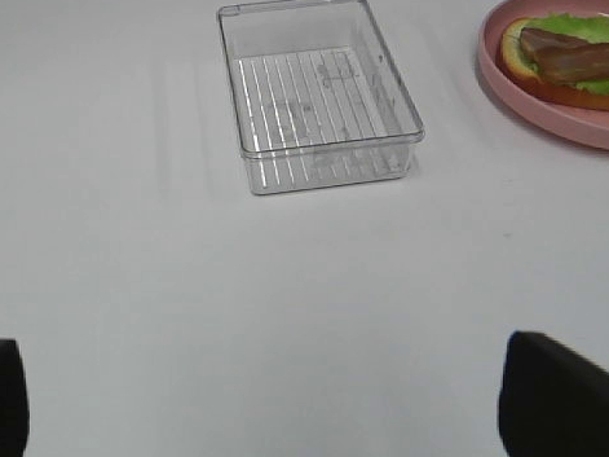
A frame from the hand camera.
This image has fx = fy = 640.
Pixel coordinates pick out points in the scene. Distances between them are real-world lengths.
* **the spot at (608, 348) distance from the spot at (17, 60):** 21 in
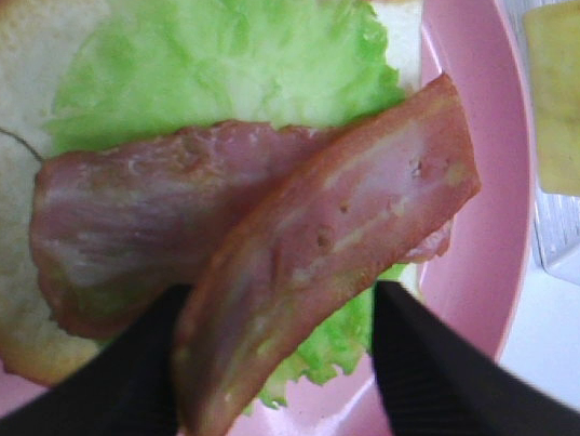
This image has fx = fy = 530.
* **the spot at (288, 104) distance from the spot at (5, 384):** 4 in
